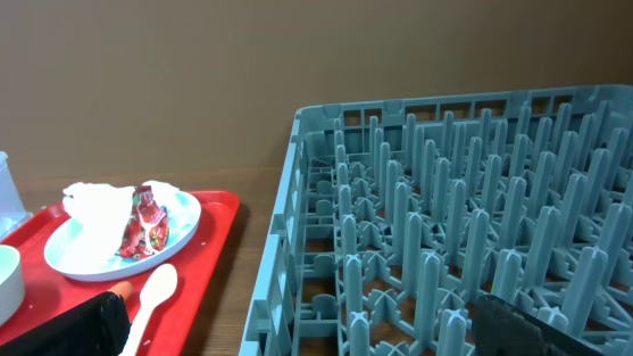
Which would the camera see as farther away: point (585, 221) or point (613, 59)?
point (613, 59)
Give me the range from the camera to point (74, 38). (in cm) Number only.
55.1
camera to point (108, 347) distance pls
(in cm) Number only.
8.4
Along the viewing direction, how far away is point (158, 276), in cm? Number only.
37.1
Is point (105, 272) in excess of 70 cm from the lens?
No.
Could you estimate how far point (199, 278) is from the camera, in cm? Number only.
38.1
